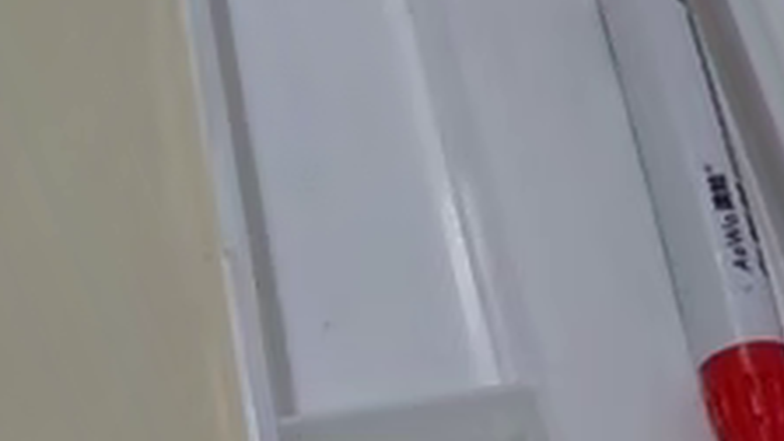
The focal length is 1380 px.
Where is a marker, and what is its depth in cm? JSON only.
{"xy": [701, 204], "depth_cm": 20.4}
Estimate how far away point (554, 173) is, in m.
0.219
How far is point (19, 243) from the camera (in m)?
0.212
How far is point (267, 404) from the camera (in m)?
0.190
